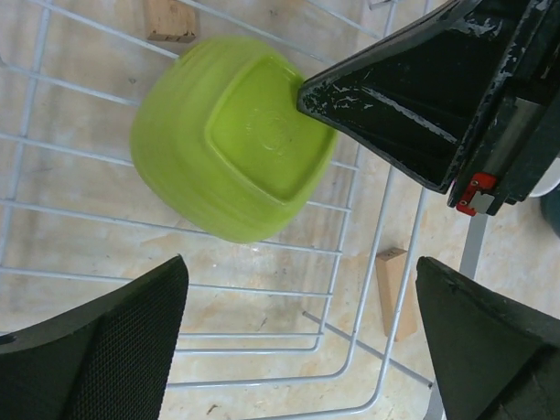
To protect a centred gripper from the wooden block at pixel (170, 16), on which side should a bumper pad go, left or right? left
Which way should the camera pan to push the wooden block at pixel (170, 16) out of the frame as quickly as possible: right or left? right
